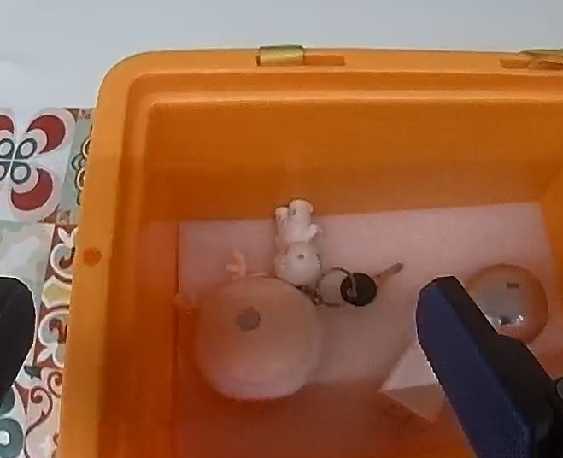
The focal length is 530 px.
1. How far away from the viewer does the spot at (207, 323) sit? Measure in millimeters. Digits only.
278
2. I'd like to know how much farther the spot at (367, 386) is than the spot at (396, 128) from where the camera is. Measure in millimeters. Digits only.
42
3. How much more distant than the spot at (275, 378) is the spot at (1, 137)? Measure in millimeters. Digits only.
96
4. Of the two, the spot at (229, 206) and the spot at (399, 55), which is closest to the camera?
spot at (399, 55)
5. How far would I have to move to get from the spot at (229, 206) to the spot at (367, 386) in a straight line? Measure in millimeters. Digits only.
136
